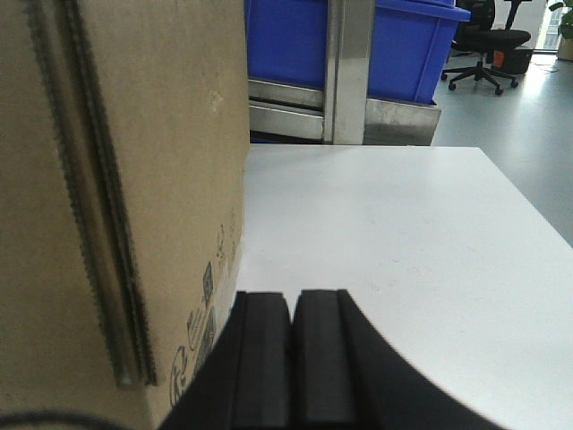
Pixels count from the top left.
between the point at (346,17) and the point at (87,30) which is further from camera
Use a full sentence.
Out of the point at (346,17) and the point at (87,30), the one further from the camera is the point at (346,17).

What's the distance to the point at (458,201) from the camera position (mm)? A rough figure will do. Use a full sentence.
The point at (458,201) has a depth from the camera of 544mm.

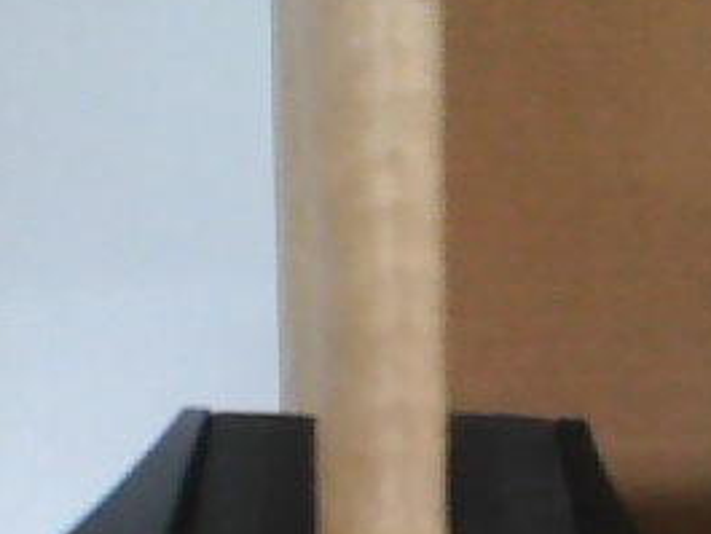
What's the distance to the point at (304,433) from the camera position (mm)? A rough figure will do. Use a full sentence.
The point at (304,433) has a depth from the camera of 104mm.

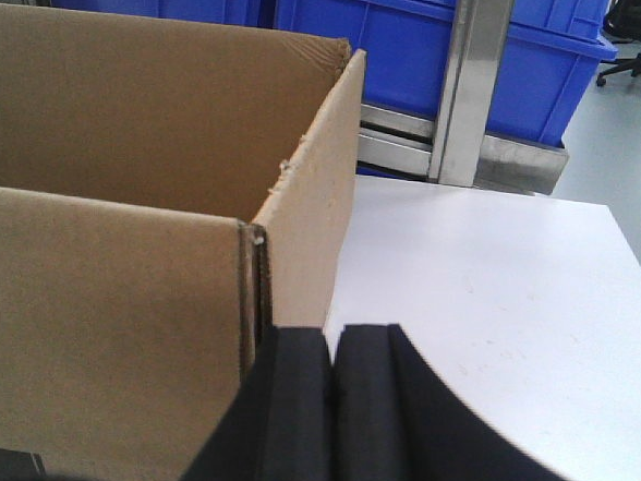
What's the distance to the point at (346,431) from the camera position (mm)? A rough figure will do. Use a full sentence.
The point at (346,431) has a depth from the camera of 80mm.

